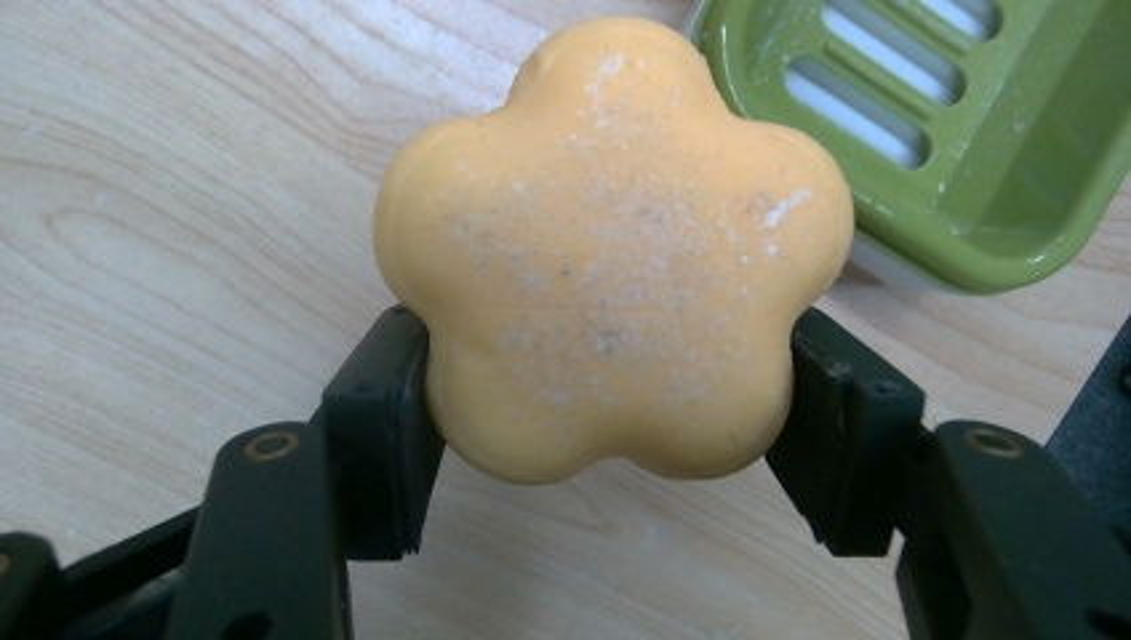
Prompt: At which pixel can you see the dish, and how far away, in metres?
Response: <1014, 212>, 0.129 metres

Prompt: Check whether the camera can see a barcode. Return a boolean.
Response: False

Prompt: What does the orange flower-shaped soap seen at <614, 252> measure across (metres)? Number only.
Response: 0.060

